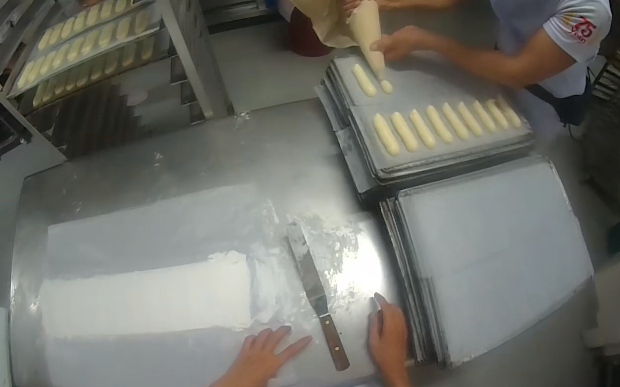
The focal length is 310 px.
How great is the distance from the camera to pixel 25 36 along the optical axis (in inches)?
18.19

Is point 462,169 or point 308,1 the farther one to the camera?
point 308,1

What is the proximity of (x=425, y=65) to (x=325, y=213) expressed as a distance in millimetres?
419

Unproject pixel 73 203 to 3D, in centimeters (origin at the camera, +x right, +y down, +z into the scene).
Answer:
(-61.7, 3.1, 62.4)

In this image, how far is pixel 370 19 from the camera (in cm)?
61.0

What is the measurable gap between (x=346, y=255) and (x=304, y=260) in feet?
0.313

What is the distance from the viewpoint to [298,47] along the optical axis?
2152 mm

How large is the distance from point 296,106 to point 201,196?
350mm

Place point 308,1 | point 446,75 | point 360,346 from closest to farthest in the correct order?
point 360,346 → point 446,75 → point 308,1

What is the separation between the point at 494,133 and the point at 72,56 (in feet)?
3.179

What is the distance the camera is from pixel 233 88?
2236mm

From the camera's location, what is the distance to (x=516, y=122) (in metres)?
0.611

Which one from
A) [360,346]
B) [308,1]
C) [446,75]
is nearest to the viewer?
[360,346]

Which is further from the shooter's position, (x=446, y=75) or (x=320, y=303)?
(x=446, y=75)

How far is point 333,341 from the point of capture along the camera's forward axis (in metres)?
0.526

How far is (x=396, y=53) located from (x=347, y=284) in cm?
51.8

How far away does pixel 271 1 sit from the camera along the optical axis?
205.4cm

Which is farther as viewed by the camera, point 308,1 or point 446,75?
point 308,1

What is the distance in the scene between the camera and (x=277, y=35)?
2077mm

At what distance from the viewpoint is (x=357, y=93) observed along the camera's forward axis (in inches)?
24.72

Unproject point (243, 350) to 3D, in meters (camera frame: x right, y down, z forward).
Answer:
(-0.106, 0.276, 0.472)

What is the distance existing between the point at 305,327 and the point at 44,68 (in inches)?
32.72

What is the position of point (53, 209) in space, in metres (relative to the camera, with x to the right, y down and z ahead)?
(-0.694, 0.050, 0.610)
